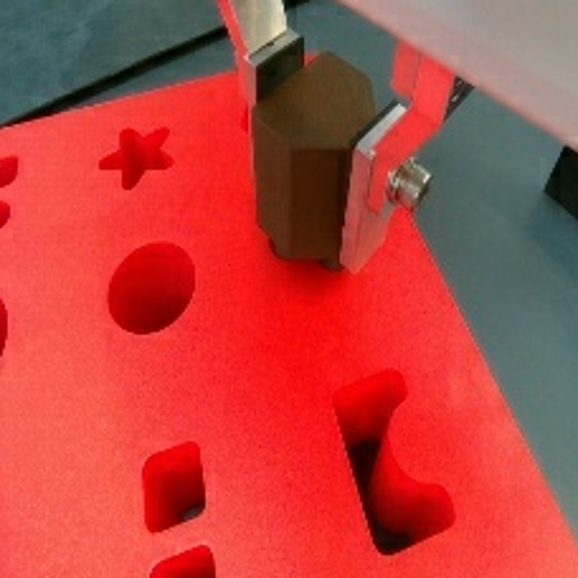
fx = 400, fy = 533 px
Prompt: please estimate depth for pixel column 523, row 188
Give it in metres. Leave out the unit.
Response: 0.248

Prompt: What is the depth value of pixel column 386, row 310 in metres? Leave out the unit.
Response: 0.148

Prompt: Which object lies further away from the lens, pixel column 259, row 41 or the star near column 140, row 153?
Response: star near column 140, row 153

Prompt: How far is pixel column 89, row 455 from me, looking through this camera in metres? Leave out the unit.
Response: 0.126

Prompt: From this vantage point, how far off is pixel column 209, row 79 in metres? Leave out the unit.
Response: 0.220

